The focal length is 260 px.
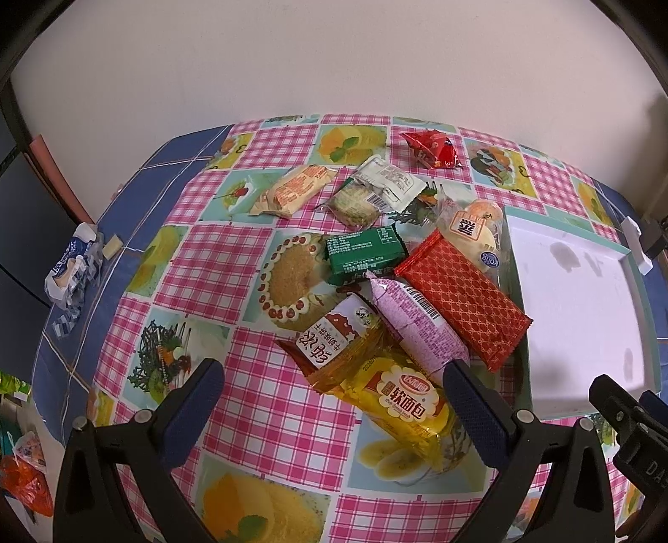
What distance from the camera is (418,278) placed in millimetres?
200

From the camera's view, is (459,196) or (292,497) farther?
(459,196)

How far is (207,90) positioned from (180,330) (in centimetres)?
52.2

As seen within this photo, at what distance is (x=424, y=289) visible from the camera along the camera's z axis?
0.196 meters

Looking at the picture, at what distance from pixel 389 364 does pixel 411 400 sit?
0.028m

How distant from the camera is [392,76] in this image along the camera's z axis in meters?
0.354

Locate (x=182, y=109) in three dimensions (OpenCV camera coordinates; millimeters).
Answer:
(-369, -407, 465)

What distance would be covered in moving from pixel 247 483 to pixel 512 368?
0.249 meters

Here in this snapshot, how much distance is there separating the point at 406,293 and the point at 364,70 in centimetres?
41.9

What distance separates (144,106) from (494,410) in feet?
2.779

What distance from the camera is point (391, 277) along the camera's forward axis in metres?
0.245

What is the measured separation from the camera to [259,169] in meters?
0.369

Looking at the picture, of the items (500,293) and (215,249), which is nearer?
(500,293)

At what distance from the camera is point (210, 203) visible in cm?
33.6

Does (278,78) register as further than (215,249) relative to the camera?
Yes

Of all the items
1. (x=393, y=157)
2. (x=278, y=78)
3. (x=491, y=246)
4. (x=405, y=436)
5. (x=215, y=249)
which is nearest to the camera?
(x=405, y=436)

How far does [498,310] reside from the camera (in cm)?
17.6

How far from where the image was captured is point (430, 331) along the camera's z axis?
0.512ft

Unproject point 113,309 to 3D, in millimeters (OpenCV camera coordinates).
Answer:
(-298, 46, 252)

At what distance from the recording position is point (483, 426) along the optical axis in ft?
0.215

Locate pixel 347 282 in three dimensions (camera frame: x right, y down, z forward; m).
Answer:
(0.013, 0.011, 0.241)

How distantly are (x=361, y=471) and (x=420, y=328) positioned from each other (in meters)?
0.119

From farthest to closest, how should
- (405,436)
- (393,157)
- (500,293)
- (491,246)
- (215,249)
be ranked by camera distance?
(393,157) → (215,249) → (491,246) → (500,293) → (405,436)
